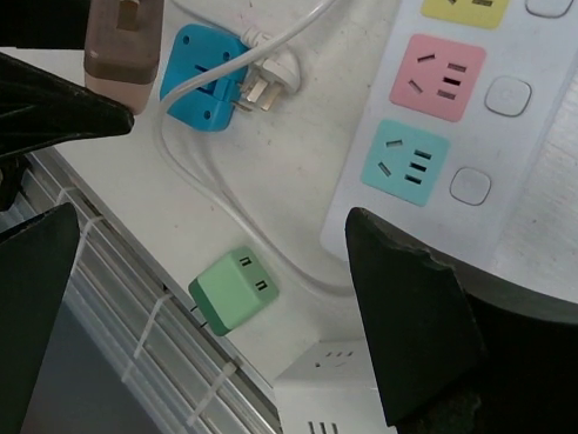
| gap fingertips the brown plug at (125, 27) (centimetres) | 7.5 |
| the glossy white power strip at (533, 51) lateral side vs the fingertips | right |
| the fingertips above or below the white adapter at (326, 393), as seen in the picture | above |
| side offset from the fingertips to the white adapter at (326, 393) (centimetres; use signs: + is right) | 5.2 |
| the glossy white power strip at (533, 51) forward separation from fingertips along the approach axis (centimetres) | 7.4 |
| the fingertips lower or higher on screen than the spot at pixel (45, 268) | higher |
